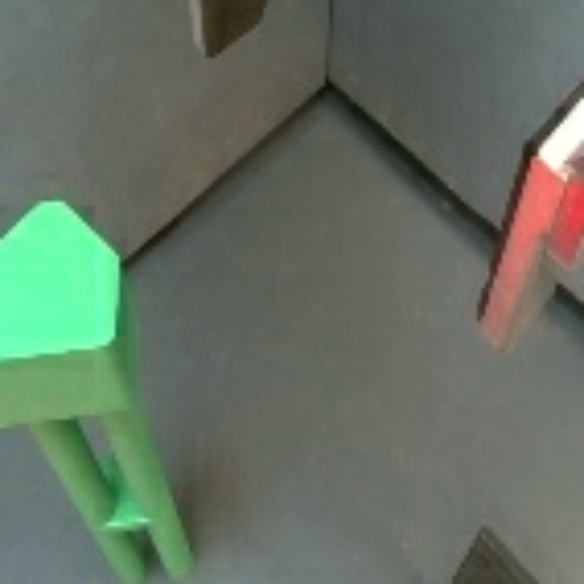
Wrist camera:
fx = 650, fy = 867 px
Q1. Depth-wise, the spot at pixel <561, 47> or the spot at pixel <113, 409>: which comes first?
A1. spot at pixel <113, 409>

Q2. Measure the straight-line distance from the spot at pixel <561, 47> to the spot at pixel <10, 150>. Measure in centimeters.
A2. 28.0

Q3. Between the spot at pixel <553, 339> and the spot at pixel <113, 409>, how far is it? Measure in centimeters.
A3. 23.8

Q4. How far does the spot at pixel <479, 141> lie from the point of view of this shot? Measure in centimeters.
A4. 35.3

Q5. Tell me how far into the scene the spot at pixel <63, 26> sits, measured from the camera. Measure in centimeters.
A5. 32.7

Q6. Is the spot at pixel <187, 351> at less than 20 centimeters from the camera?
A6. no

